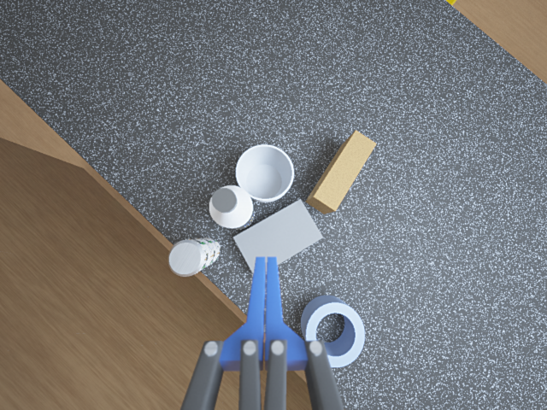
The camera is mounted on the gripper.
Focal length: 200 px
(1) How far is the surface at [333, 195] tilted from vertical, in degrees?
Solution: approximately 90 degrees
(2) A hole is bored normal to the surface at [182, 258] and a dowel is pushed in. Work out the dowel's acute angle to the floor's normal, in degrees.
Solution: approximately 0 degrees
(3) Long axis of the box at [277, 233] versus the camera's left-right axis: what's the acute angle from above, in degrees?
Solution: approximately 30 degrees
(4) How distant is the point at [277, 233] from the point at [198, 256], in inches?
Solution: approximately 7 inches
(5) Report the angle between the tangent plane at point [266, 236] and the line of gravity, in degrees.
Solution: approximately 90 degrees
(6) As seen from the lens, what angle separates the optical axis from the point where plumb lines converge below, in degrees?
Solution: approximately 9 degrees
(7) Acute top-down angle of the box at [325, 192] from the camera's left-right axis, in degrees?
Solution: approximately 57 degrees
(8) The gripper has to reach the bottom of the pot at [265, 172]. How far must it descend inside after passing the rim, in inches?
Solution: approximately 3 inches
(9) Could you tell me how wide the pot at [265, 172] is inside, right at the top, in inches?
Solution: approximately 4 inches
